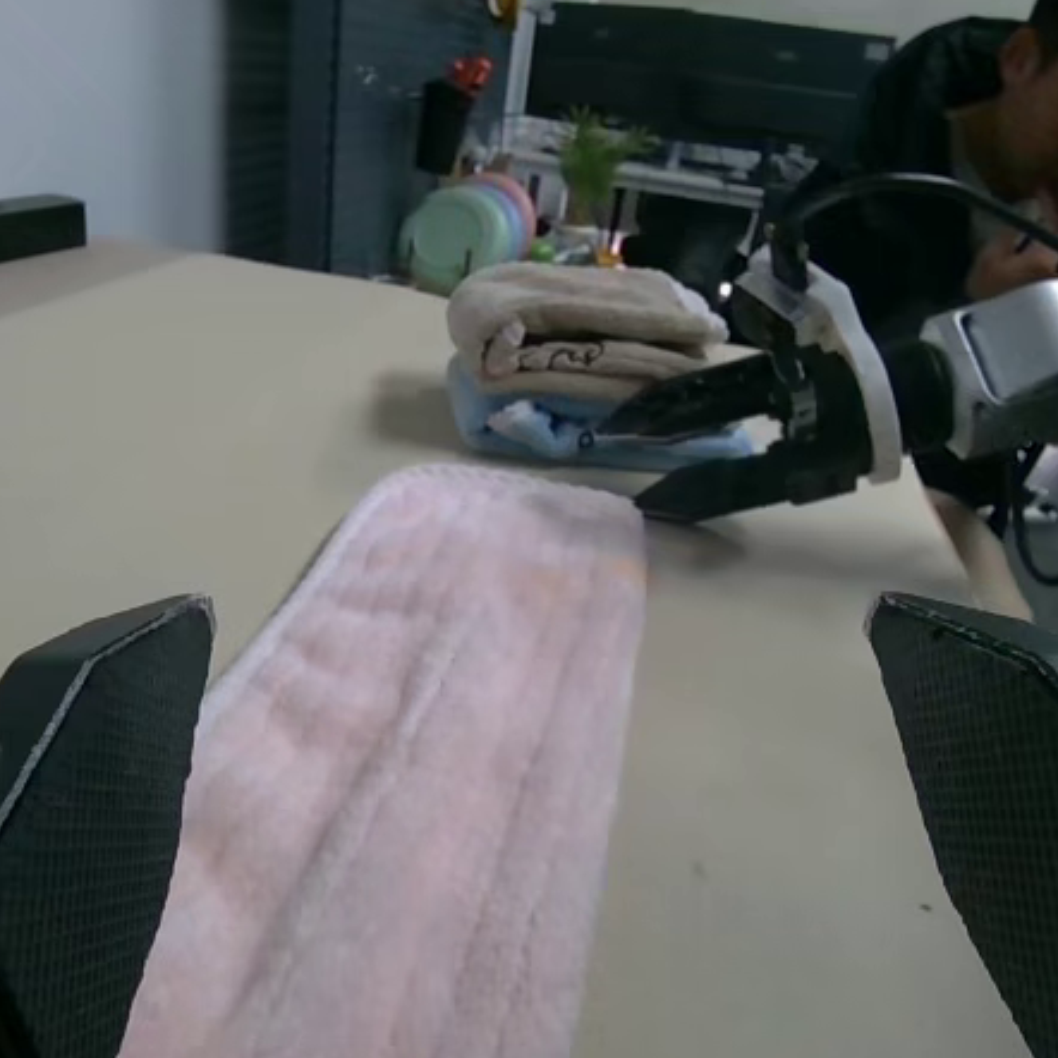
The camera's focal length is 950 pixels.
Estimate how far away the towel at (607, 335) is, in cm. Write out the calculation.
True span ≈ 14.3 cm
Opposite edges: (449, 326), (720, 342)
Span in pixels = sqrt((720 - 449)^2 + (342 - 326)^2) = 271 px
Distance from the camera = focal length * true span / span in pixels = 950 * 14.3 / 271 = 50.1 cm
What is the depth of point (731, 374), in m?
0.434
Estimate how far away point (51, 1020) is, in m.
0.064
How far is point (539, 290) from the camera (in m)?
0.509
